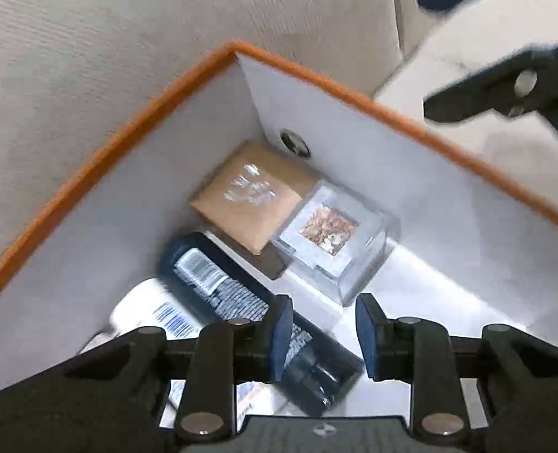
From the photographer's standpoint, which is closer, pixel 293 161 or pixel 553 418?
pixel 553 418

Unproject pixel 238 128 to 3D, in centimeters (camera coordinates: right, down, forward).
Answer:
(-2.5, -5.9, 24.5)

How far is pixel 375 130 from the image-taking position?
16.6 cm

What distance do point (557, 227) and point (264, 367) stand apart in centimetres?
11.3

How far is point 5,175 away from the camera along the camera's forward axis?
18.4 cm

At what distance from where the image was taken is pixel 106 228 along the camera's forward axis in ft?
0.705

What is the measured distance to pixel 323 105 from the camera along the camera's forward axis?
181mm

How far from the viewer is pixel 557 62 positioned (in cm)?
7.1

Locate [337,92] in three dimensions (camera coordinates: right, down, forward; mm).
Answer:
(24, -56, 166)

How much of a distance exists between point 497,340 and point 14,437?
0.334 feet

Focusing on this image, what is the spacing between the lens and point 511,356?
7.6 cm

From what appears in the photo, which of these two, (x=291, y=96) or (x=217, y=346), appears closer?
(x=217, y=346)

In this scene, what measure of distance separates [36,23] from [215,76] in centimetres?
10.3

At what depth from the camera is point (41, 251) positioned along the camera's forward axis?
188 millimetres

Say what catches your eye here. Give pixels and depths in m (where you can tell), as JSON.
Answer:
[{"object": "white bottle", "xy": [156, 312], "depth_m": 0.238}, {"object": "clear plastic case", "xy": [336, 242]}, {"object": "orange-rimmed box", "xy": [141, 146]}, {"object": "dark bottle", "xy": [234, 295], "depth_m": 0.228}, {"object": "tan packet", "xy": [254, 191], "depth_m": 0.238}]

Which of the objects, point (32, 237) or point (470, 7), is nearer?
point (32, 237)

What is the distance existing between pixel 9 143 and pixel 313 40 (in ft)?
0.723

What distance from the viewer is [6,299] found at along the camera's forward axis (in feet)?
0.603
